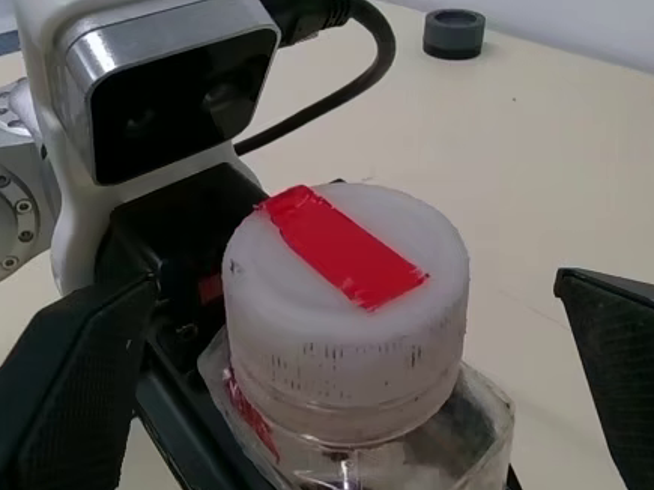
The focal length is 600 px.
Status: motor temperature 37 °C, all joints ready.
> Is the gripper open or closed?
The gripper is open, with its two black fingers spread apart.
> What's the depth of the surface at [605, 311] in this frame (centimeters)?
9.0cm
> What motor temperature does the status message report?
The motor temperature is 37 °C.
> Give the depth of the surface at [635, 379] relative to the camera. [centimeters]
8.3cm
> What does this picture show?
A clear bottle with a white cap marked with red tape is next to another robot arm with a black and silver camera, seen between two dark gripper fingers above a pale table.
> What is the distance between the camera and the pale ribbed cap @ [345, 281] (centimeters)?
8.8cm
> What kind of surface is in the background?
It is a plain, smooth, cream-coloured surface, like a tabletop.
